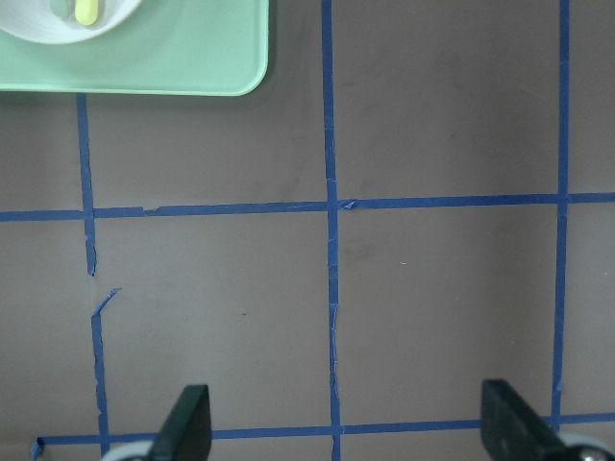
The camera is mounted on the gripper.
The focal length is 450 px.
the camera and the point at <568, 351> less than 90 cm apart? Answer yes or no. yes
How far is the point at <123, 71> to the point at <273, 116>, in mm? 151
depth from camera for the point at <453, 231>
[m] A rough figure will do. 0.46
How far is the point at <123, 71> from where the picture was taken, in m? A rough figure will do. 0.43
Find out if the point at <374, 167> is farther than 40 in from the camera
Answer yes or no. no
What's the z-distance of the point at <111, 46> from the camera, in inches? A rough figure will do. 17
